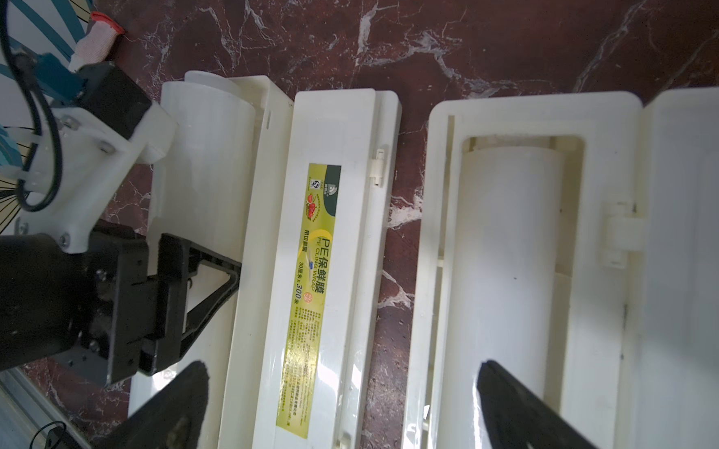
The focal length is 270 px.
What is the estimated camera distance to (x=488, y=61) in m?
0.222

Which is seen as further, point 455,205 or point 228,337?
point 228,337

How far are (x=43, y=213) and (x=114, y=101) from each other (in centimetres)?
6.8

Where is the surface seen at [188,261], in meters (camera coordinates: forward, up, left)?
(0.177, -0.023, 0.115)

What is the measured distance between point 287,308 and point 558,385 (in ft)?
0.601

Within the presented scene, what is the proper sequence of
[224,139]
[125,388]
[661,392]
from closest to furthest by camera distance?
[661,392] → [224,139] → [125,388]

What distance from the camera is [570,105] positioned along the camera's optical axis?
0.453 feet

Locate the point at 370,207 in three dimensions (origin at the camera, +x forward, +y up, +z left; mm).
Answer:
(222, 13, -8)

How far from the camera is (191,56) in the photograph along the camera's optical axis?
12.63 inches

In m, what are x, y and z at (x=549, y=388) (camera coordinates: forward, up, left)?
(0.151, -0.079, -0.098)

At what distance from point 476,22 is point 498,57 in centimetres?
3.3

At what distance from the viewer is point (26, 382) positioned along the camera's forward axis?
39.9cm

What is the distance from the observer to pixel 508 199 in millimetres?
153

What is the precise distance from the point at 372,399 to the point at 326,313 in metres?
0.086

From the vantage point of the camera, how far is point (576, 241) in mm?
138

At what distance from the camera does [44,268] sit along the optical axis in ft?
0.386

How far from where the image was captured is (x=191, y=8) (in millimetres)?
323

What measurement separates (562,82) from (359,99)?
5.82 inches

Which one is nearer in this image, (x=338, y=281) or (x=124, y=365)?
(x=124, y=365)

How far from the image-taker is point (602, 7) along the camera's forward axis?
0.201 m

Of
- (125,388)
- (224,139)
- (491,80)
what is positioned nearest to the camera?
(224,139)

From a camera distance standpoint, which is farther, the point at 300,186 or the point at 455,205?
the point at 300,186

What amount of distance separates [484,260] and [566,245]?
0.039m
